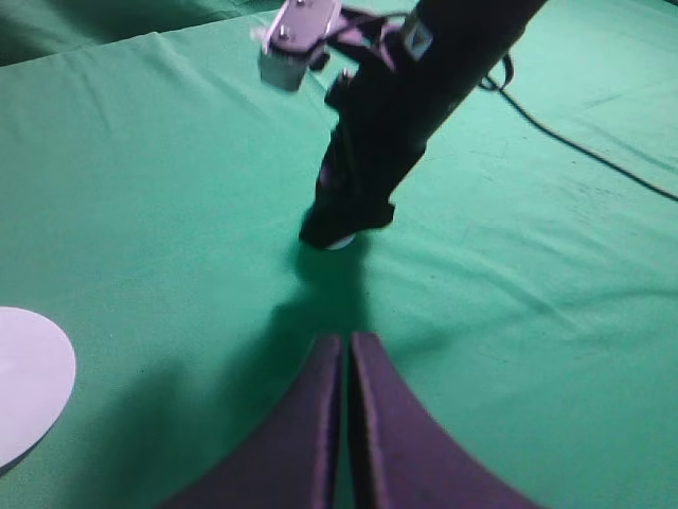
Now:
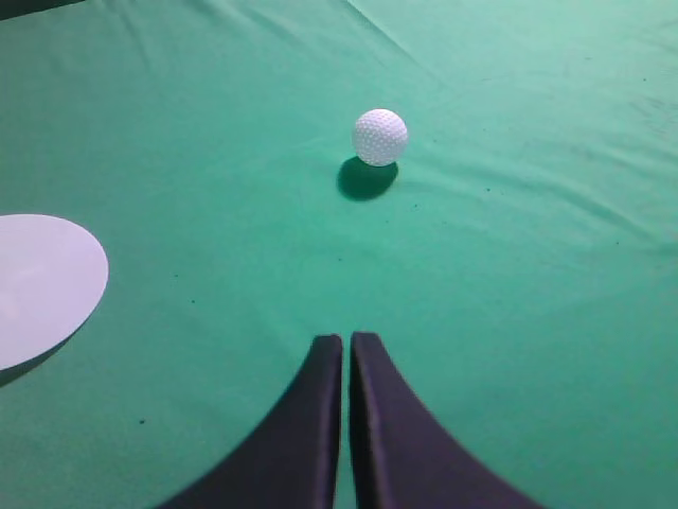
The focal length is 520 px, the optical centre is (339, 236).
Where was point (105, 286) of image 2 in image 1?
[74, 379]
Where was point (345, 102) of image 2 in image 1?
[304, 179]
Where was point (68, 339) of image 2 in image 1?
[40, 441]
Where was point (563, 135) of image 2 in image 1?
[500, 220]
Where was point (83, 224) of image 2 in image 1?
[50, 314]
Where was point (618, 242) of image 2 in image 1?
[544, 332]
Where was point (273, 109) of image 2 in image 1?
[235, 186]
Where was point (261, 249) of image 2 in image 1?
[224, 340]
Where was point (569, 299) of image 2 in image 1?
[501, 390]
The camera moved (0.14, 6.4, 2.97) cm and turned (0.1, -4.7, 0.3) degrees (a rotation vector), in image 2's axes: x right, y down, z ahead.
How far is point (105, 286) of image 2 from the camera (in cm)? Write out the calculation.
Same point in image 1: (74, 379)
Lens distortion: small
Corrected for the turn = (74, 379) rotated by (-0.1, 4.7, -0.3) degrees = (126, 376)
Parallax in y = 376 − 286 = 90 px
Pixels from centre = 376 − 236 = 140 px
Depth = (focal length × move down − pixels from centre × move ahead) ÷ parallax = (520 × 6.4 − 140 × 2.97) ÷ 90 = (3328 − 415.8) ÷ 90 = 2912.2 ÷ 90 = 32.4 cm
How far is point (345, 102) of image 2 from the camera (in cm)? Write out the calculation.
Same point in image 1: (304, 179)
Lens distortion: small
Corrected for the turn = (304, 179) rotated by (-0.1, 4.7, -0.3) degrees = (346, 180)
Parallax in y = 180 − 102 = 78 px
Pixels from centre = 180 − 236 = -56 px
Depth = (focal length × move down − pixels from centre × move ahead) ÷ parallax = (520 × 6.4 − (-56) × 2.97) ÷ 78 = (3328 − (-166.32)) ÷ 78 = 3494.32 ÷ 78 = 44.8 cm
